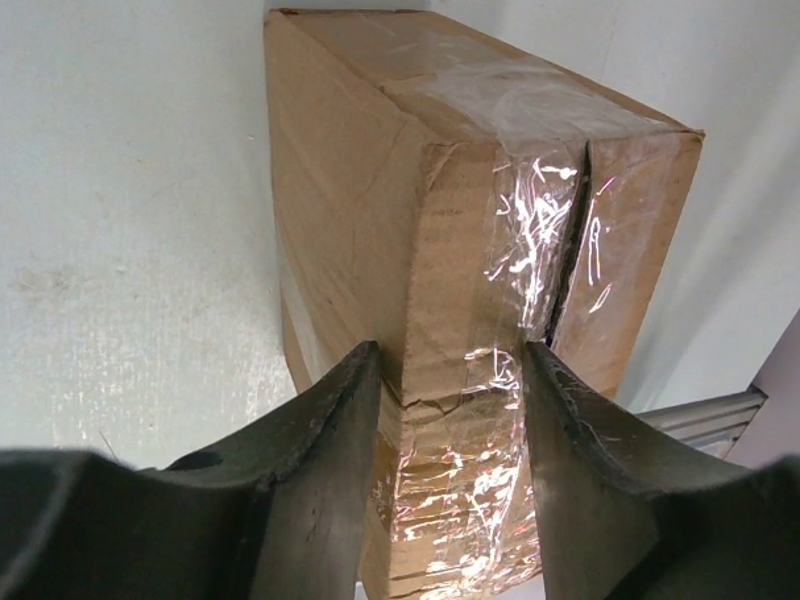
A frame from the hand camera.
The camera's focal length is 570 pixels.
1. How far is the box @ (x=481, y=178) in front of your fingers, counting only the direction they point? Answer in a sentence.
The gripper's remaining advance to be level with the box @ (x=481, y=178) is 0.9cm.
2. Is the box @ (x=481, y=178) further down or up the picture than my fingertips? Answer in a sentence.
In the picture, the box @ (x=481, y=178) appears further up.
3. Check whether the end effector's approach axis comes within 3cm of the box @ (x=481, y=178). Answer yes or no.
no
